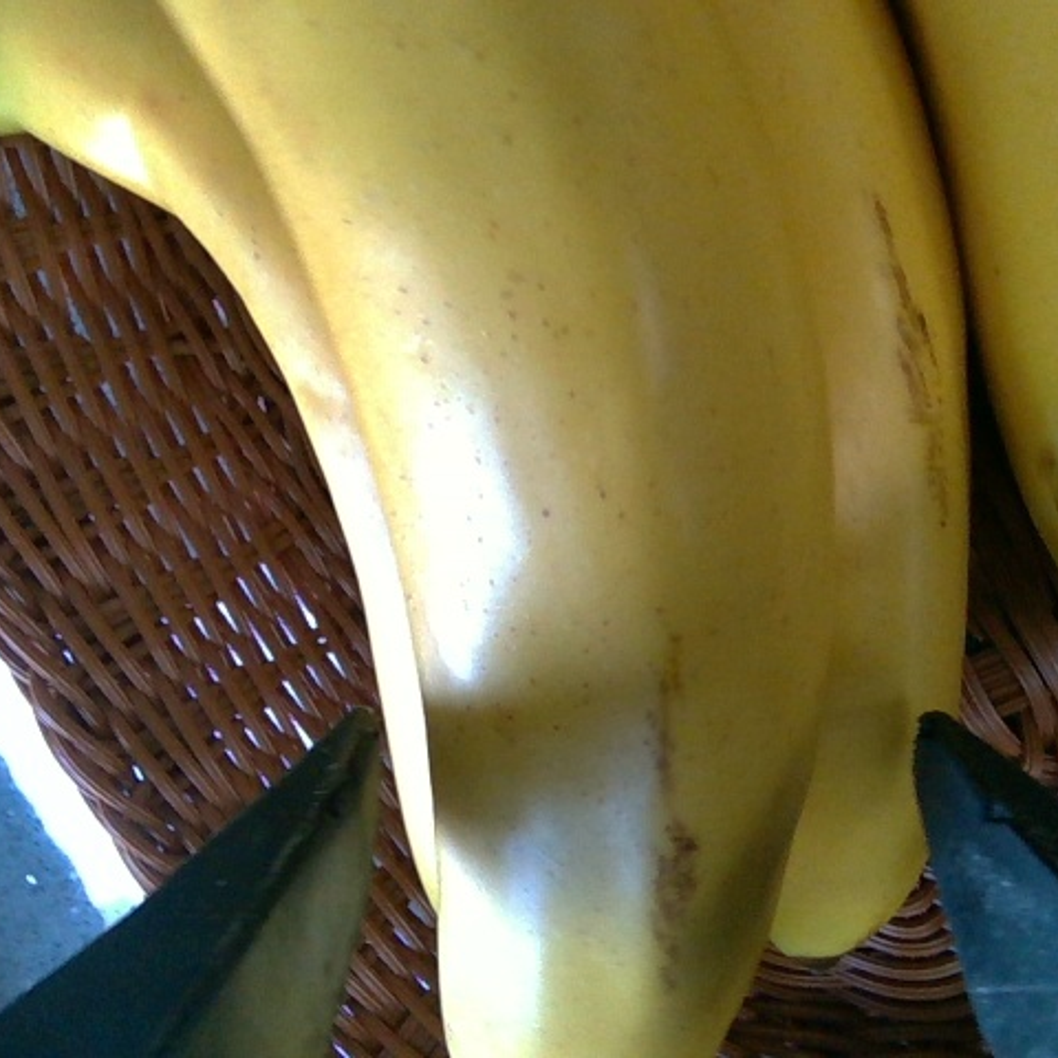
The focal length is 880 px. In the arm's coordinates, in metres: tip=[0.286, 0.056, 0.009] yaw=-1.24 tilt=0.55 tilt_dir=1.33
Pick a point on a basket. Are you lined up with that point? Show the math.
Basket: at (82, 417)
Where the gripper would land: (640, 735)
Gap right in the picture ~ -0.132 m
Gap up in the picture ~ 0.026 m
Picture right, in the arm's axes = (cos(yaw), sin(yaw)) = (cos(-1.24), sin(-1.24)) = (0.325, -0.946)
Picture up, in the arm's axes = (-sin(yaw), cos(yaw)) = (0.946, 0.325)
Move = gap right * picture right + gap up * picture up = -0.132 * (0.325, -0.946) + 0.026 * (0.946, 0.325) = (-0.018, 0.133) m
Target = tip + move = (0.286, 0.056) + (-0.018, 0.133) = (0.268, 0.189) m
Length of the move = sqrt((-0.018)**2 + 0.133**2) = 0.134 m
Lined up (within 0.02 m)? 0.134 >= 0.02, so no
